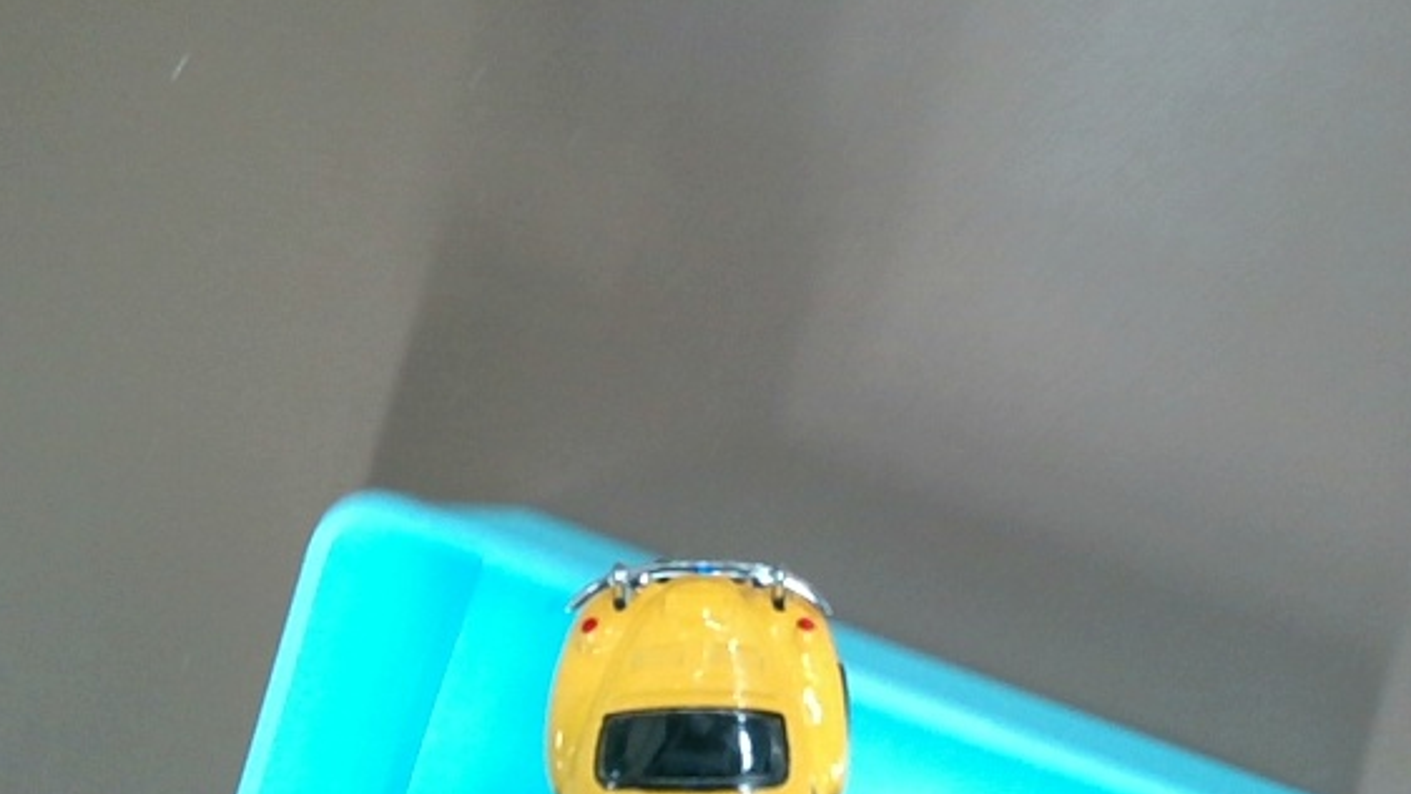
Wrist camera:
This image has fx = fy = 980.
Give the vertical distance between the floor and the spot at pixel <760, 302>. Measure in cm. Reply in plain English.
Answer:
Its height is 0.0 centimeters.
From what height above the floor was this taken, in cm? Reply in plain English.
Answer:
It's 31.0 centimeters up.
